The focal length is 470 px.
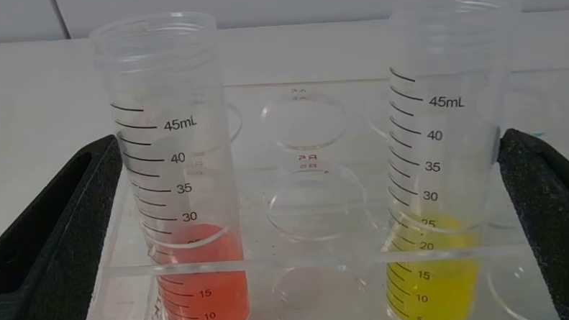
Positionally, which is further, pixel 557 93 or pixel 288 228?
pixel 557 93

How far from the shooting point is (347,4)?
1.075ft

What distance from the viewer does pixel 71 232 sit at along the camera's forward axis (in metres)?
0.087

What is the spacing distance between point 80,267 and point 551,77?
0.289m

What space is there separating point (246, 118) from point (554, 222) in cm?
19.4

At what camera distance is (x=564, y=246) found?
0.092m

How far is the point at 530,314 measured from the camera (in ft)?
0.594

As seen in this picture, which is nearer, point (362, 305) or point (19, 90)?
point (362, 305)

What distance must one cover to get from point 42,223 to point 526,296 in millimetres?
179

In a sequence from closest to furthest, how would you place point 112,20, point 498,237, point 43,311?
point 43,311 → point 498,237 → point 112,20

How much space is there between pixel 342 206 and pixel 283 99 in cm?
8.6

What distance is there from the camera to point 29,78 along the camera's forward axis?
30.5cm

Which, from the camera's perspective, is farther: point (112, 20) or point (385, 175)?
point (112, 20)

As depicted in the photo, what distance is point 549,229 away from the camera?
0.319 feet

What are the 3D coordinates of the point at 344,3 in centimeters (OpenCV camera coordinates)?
(4.2, -10.9, 32.8)

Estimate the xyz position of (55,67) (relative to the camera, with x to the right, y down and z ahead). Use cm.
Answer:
(-15.7, -6.3, 31.3)

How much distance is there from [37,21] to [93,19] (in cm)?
4.3

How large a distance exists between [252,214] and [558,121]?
17.6 cm

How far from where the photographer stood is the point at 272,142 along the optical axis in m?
0.255

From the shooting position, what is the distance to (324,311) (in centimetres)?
18.5

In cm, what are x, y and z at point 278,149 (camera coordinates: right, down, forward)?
(-0.3, -0.5, 25.1)

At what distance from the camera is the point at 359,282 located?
193 mm

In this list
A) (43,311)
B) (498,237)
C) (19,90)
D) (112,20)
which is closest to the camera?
(43,311)
